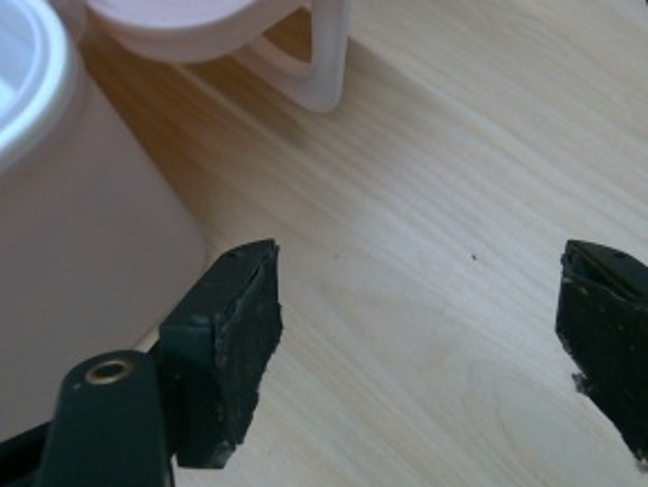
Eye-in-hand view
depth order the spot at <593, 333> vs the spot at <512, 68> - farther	the spot at <512, 68>
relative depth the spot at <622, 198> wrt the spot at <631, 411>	15.7 centimetres
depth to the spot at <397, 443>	19.9 centimetres
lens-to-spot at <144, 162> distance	15.6 centimetres
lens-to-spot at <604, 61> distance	25.8 centimetres
